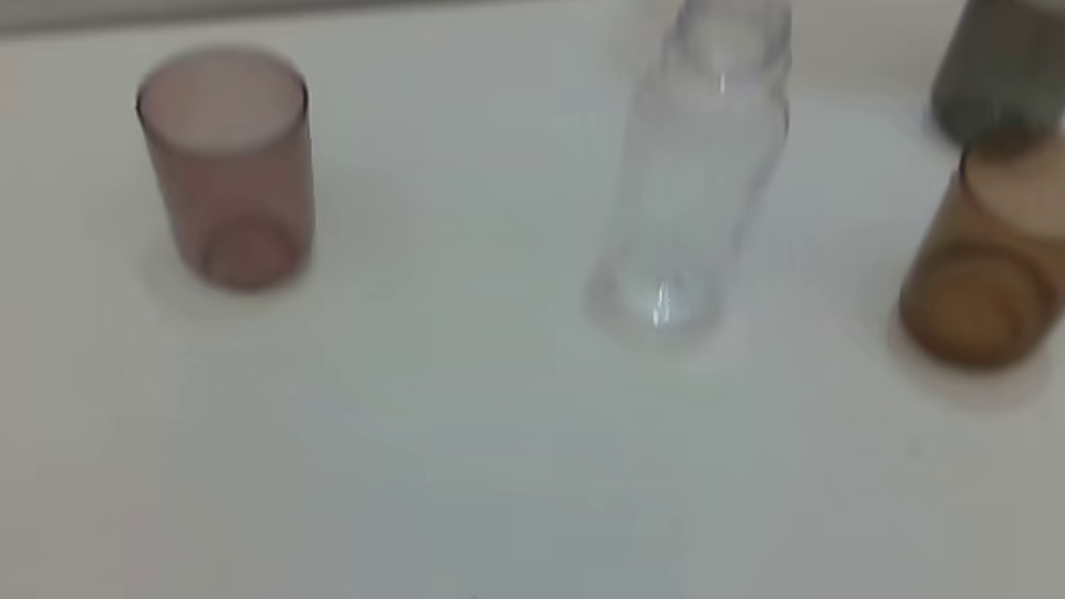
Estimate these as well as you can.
What's the span of the pinkish cup at (x=225, y=113) along its longest direction? No need to be exact. Don't use digits.
Answer:
One hundred millimetres
will need to grip the pinkish cup at (x=225, y=113), how wide is it
No need to be exact. Don't use digits.
Answer:
Sixty-four millimetres
Need depth of the bottle at (x=707, y=115) from the camera. No need to be exact. Don't use digits.
Answer:
Four hundred sixty-eight millimetres
